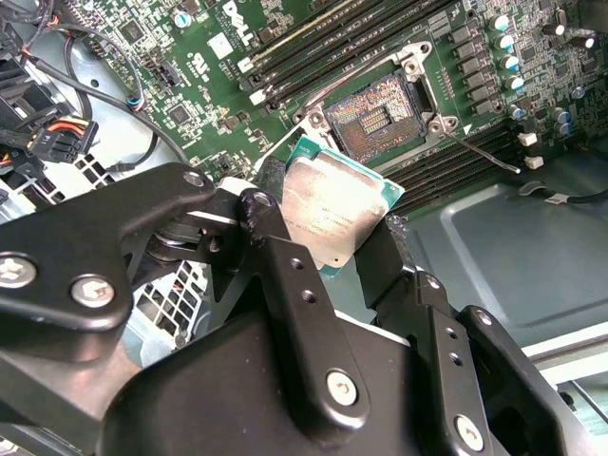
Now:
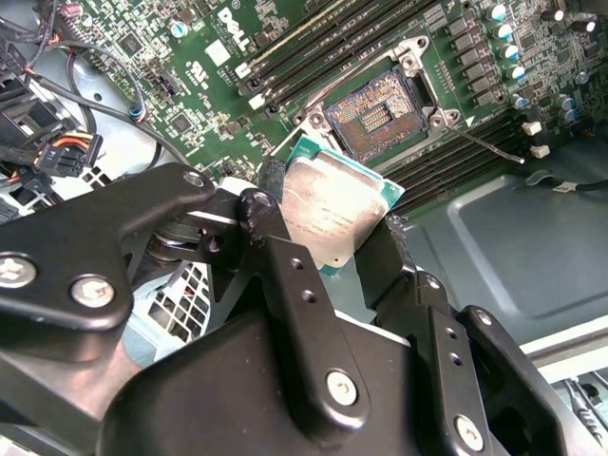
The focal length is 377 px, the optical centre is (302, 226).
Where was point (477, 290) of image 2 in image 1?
[467, 295]
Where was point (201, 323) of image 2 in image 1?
[189, 317]
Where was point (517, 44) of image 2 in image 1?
[517, 55]
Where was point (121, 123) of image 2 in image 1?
[117, 111]
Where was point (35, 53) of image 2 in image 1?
[33, 34]
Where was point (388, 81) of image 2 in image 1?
[389, 84]
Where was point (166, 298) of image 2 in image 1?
[155, 291]
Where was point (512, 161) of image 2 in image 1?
[507, 170]
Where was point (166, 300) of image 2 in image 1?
[155, 293]
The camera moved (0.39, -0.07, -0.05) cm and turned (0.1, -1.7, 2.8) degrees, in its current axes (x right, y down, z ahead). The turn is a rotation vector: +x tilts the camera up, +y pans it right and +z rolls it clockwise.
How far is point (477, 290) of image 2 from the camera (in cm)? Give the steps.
In image 1: (467, 295)
Lens distortion: small
With the camera's turn undone = (467, 295) rotated by (-0.1, 1.7, -2.8) degrees = (484, 288)
Shift in x = 484 − 477 = 7 px, too small to triangulate
Estimated depth ≈ 22.6 cm
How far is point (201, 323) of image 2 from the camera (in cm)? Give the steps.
In image 1: (189, 317)
Lens distortion: small
With the camera's turn undone = (189, 317) rotated by (-0.1, 1.7, -2.8) degrees = (206, 322)
Shift in x = 206 − 201 = 5 px, too small to triangulate
Estimated depth ≈ 32.5 cm
